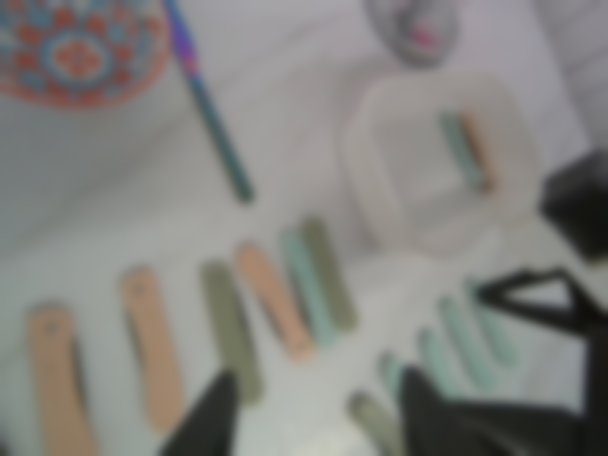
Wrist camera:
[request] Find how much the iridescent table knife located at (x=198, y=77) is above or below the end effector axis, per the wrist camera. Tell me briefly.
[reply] Approximately 48 mm up.
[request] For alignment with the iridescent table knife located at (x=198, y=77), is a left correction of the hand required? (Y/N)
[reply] Y
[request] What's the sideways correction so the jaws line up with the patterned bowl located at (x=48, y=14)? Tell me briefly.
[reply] 189 mm to the left.
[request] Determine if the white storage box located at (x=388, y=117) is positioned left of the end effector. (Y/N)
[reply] N
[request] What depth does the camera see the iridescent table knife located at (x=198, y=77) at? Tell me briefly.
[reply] It's about 287 mm away.
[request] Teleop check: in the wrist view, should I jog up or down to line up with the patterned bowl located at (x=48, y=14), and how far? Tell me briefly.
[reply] Offset is 93 mm up.
